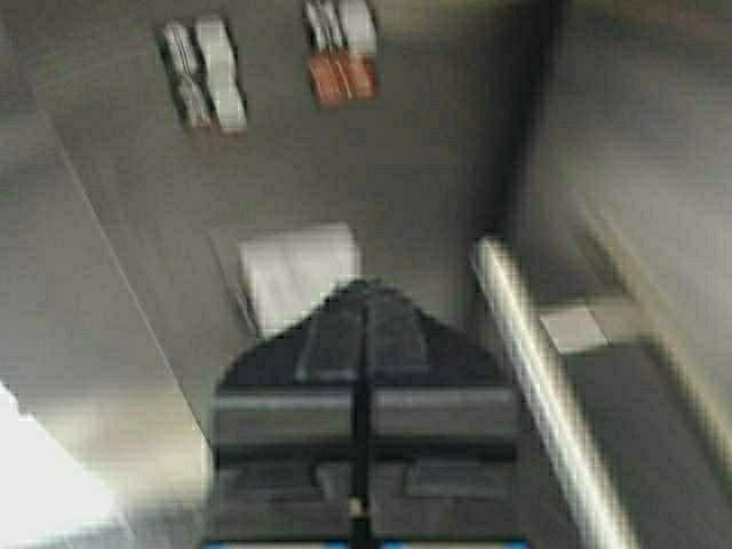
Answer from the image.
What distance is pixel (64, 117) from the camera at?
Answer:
Somewhere near 18.0 in.
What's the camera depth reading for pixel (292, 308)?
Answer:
About 28.0 in from the camera.
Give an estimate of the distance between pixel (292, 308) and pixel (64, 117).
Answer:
Around 12.1 in, point to point.
